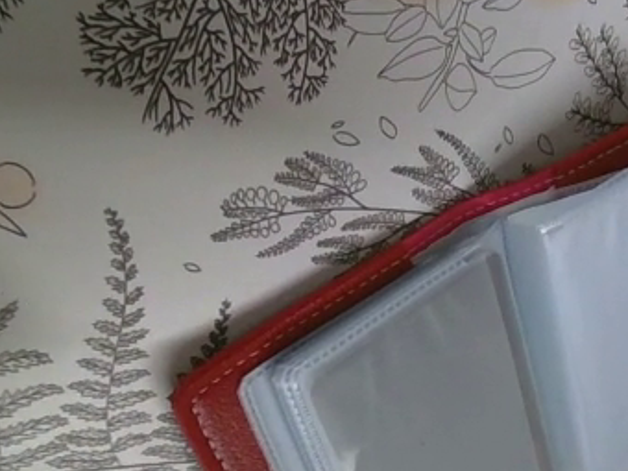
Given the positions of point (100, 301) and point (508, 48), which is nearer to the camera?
point (100, 301)

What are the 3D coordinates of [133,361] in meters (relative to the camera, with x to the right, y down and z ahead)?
(-0.032, 0.023, 0.132)

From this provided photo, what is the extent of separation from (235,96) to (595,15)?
9.7cm

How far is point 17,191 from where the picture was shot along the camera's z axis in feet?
0.383

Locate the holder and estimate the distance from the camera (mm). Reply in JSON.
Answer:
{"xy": [477, 403], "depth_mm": 164}

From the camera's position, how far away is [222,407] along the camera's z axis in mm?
135

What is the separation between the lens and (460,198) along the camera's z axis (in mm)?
164

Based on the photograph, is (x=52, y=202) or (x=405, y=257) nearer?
(x=52, y=202)

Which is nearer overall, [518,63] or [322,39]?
[322,39]

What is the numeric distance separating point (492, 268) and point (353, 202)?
3.5 cm

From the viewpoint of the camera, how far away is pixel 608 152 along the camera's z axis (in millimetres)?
169

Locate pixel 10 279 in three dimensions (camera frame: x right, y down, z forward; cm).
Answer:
(-4.9, 0.7, 11.9)

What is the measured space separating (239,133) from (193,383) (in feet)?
0.151

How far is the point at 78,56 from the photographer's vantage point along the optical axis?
0.117m

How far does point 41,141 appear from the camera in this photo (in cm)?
11.7

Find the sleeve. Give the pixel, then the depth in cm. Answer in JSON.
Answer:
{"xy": [422, 420], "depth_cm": 15.6}

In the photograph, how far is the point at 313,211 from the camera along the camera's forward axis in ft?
0.474

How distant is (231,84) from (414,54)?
4.1cm

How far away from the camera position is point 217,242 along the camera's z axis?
13.6 cm
